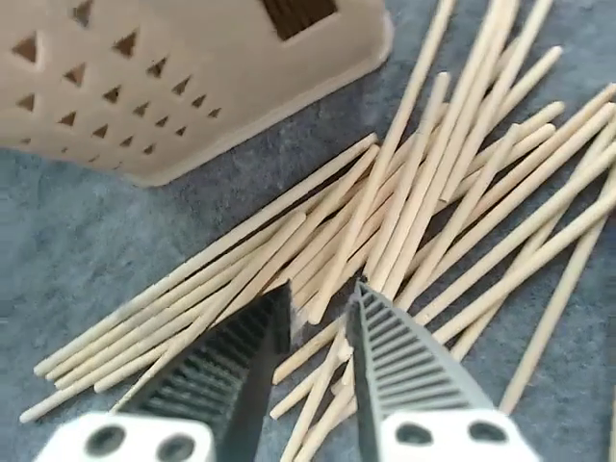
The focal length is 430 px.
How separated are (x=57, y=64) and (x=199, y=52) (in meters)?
0.038

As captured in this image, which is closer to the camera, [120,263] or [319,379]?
[319,379]

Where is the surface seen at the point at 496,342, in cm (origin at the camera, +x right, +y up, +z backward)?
(7.8, -4.6, -18.1)

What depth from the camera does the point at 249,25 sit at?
0.409 ft

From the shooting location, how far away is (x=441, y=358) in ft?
0.312

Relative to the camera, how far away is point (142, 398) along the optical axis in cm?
8.5

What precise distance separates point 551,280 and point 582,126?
0.208ft

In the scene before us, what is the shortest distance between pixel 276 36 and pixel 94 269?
0.142 m

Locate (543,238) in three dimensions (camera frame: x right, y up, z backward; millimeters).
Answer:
(96, -3, -177)

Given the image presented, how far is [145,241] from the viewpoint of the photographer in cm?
20.6

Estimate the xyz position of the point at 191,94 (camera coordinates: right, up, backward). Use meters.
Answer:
(-0.039, 0.045, -0.146)

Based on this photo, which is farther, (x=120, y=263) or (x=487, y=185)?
(x=120, y=263)

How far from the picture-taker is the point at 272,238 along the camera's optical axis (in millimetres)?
189

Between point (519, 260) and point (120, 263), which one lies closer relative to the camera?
point (519, 260)

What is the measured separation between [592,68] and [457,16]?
0.060m

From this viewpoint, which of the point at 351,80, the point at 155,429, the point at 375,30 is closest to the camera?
the point at 155,429

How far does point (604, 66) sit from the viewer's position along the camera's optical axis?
180 mm

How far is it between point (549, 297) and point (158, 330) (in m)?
0.169

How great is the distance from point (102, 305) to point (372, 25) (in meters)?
0.172

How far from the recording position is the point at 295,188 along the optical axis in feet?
0.631

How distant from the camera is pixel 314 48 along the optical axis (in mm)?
157

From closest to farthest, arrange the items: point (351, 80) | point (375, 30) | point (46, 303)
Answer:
point (375, 30) < point (351, 80) < point (46, 303)

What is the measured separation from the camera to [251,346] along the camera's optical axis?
10.6 centimetres
